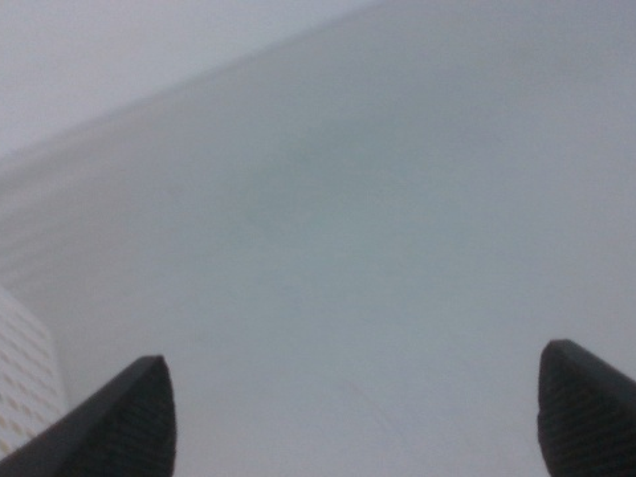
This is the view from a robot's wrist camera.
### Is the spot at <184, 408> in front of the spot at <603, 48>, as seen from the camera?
yes

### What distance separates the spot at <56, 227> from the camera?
Close to 532 millimetres.

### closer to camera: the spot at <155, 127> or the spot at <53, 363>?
That's the spot at <53, 363>.

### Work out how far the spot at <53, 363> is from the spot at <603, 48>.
Around 522 millimetres, point to point.

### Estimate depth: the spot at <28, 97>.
Roughly 538 millimetres from the viewpoint.

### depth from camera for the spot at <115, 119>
Its depth is about 586 millimetres.

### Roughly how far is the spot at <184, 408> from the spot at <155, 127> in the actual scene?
Best guess: 274 millimetres.

